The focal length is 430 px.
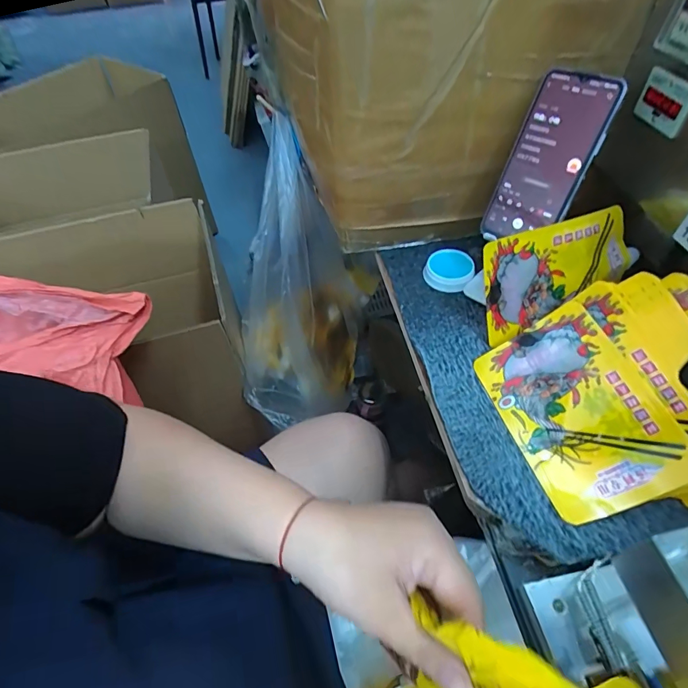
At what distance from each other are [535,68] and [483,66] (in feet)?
0.174

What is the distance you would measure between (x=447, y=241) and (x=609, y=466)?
1.092ft

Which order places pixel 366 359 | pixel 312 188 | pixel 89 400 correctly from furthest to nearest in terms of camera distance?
1. pixel 366 359
2. pixel 312 188
3. pixel 89 400

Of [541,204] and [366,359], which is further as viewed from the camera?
[366,359]

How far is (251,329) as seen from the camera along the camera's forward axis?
2.861 ft

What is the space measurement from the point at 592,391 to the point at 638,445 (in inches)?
2.15

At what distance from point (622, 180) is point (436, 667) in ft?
1.676

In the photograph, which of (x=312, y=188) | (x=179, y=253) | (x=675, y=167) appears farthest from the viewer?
(x=179, y=253)

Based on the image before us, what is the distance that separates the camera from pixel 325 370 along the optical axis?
34.73 inches

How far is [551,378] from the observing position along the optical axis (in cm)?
40.3

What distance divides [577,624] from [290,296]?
63.4cm

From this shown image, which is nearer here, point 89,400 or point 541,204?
point 89,400

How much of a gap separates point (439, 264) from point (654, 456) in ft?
0.975

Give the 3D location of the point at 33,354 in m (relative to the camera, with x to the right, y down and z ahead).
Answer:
(-0.349, 0.012, 0.478)

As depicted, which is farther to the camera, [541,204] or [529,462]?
[541,204]

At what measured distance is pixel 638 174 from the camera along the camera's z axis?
47.4cm

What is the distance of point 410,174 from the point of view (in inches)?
19.11

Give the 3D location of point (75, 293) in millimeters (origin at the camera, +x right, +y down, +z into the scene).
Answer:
(-314, -59, 498)

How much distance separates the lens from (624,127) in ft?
1.414

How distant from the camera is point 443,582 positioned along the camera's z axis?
0.246m

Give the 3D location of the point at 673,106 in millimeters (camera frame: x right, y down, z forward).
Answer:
(293, -211, 378)

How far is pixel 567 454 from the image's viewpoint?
1.234 feet

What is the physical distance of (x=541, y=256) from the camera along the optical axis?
43.1 cm
